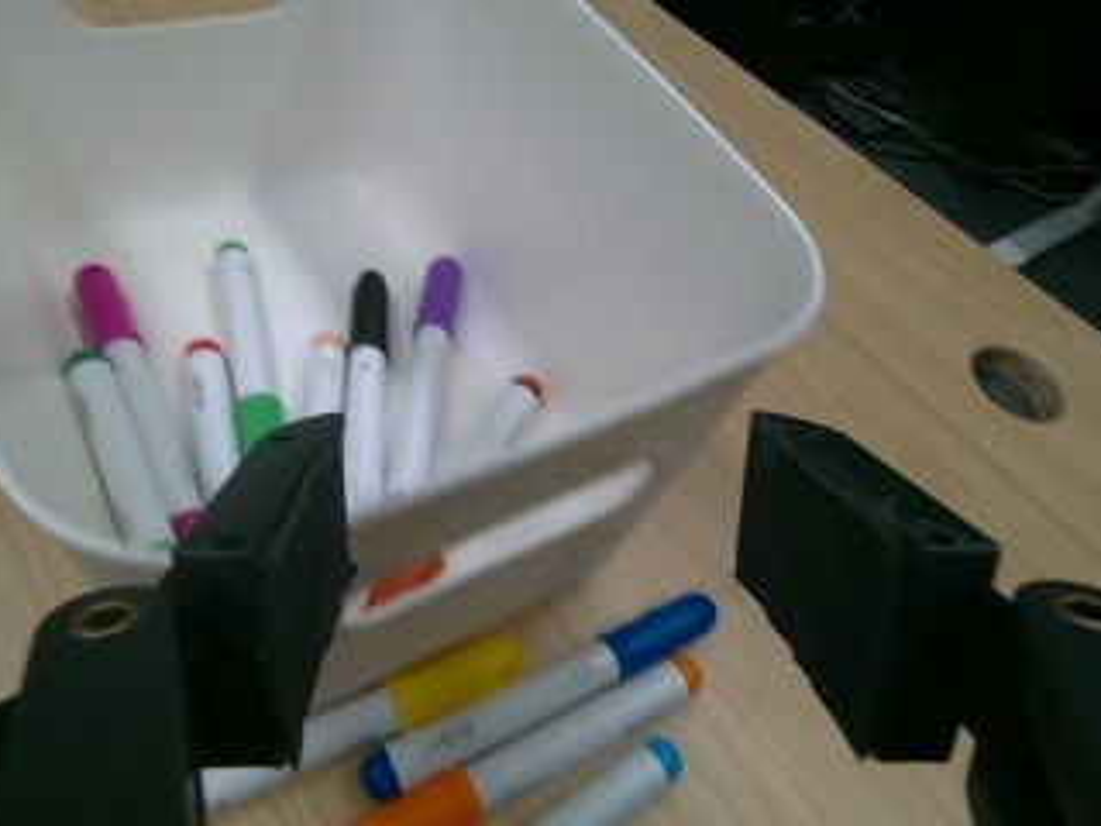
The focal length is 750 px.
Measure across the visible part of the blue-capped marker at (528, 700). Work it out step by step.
Physical size ~ 13.2 cm
Edges: (363, 783), (714, 608)
Size in the image = sqrt((714 - 363)**2 + (783 - 608)**2) = 392 px
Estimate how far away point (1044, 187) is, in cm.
172.5
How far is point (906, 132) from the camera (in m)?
1.783
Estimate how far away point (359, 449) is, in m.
0.273
